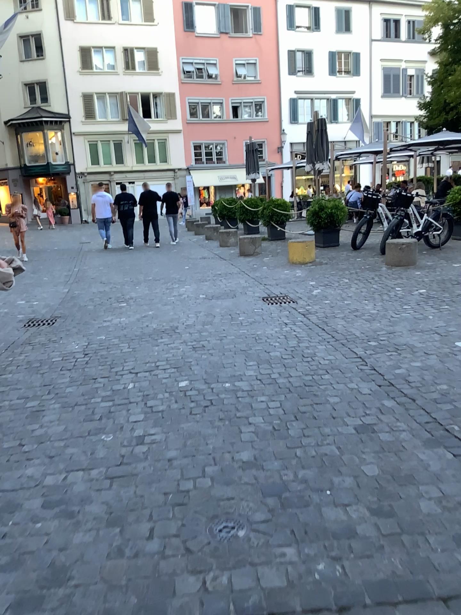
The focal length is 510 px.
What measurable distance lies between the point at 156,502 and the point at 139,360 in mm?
2144

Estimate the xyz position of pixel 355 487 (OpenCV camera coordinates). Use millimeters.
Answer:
(536, 795, 2176)

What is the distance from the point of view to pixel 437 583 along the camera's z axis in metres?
1.63

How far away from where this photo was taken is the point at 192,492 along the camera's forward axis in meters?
2.22

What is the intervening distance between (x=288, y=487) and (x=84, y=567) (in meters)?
0.88

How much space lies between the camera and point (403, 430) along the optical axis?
2.71m

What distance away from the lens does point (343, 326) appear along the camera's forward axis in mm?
4875

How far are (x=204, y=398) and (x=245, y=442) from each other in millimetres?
699

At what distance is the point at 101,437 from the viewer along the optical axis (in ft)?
9.31

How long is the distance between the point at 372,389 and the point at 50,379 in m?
2.38

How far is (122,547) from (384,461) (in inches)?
48.6

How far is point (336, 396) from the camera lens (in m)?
3.23

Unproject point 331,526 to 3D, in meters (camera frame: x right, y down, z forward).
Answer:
(0.39, 0.85, 1.93)

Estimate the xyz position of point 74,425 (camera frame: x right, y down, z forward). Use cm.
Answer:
(-92, 74, 303)

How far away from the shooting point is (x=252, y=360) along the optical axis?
4055 mm

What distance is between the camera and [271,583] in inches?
65.4

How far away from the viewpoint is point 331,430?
9.02 ft

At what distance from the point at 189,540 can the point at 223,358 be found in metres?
2.29
